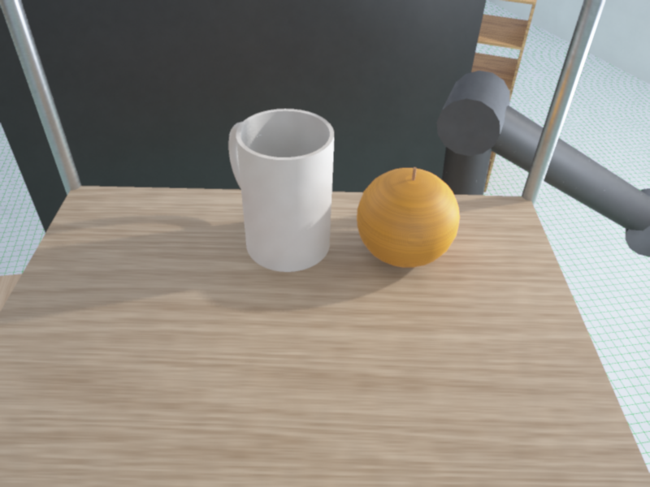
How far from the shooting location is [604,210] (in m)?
0.79

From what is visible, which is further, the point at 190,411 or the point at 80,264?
the point at 80,264

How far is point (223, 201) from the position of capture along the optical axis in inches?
20.21

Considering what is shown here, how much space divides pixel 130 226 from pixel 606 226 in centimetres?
187.1

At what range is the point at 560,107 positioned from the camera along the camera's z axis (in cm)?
46.1

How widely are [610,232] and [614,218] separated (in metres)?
1.26

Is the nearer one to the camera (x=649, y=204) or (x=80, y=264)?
(x=80, y=264)

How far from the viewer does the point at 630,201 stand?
0.78 m

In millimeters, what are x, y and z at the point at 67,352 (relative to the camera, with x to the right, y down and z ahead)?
(-176, 75, 385)

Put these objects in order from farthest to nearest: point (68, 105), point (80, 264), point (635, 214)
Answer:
point (68, 105), point (635, 214), point (80, 264)

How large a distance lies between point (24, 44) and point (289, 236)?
0.25 meters

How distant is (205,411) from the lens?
0.35 m

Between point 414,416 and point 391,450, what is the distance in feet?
0.09

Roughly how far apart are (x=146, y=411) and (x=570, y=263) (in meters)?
1.72

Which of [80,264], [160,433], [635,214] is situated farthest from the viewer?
[635,214]

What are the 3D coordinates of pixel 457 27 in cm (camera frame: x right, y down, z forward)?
(22.5, -37.0, 96.2)

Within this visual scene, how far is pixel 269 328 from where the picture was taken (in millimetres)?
405

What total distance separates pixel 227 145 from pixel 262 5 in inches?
10.28

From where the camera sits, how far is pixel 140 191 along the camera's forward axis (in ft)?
1.71

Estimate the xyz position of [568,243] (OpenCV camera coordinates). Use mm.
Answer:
(816, -1, 1889)

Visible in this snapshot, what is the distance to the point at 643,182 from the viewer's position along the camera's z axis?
2.17 meters

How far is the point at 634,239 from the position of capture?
836 millimetres
